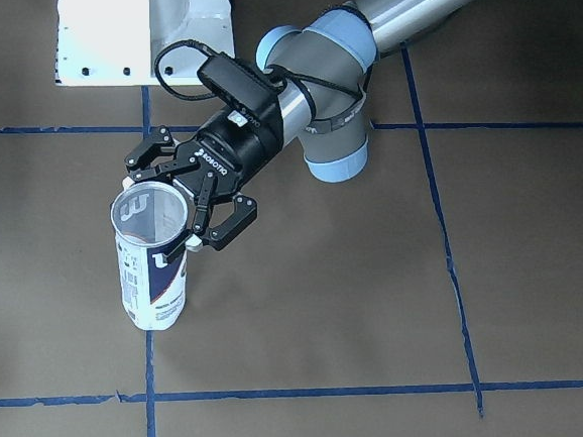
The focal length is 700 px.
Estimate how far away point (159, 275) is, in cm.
73.9
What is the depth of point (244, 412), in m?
0.83
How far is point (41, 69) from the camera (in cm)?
102.6
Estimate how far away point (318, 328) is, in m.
0.88
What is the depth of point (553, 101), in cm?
105.4
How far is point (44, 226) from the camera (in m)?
0.92
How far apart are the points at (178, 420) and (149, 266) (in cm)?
20.1
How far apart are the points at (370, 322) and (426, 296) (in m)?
0.09
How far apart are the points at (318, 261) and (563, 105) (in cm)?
48.3
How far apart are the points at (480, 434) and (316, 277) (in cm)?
27.8
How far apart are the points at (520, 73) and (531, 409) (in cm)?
54.0
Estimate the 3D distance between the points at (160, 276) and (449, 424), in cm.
39.8
